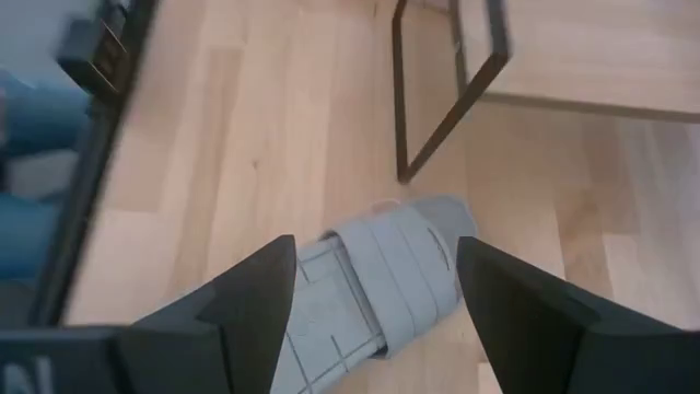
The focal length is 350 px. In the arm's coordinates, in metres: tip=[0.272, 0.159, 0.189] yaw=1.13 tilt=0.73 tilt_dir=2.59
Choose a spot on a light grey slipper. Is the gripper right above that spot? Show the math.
Light grey slipper: pixel (376, 290)
Spot straight below the gripper: (344, 298)
Gap right in the picture: about 0.022 m
Gap up in the picture: about 0.005 m
Picture right, in the arm's axes = (cos(yaw), sin(yaw)) = (cos(1.13), sin(1.13)) = (0.427, 0.904)
Picture up, in the arm's axes = (-sin(yaw), cos(yaw)) = (-0.904, 0.427)
Move = gap right * picture right + gap up * picture up = 0.022 * (0.427, 0.904) + 0.005 * (-0.904, 0.427) = (0.005, 0.022) m
Goal = tip + move = (0.272, 0.159) + (0.005, 0.022) = (0.277, 0.181) m
Distance to move = sqrt(0.005^2 + 0.022^2) = 0.023 m
Lined up (within 0.02 m)? 0.023 >= 0.02, so no
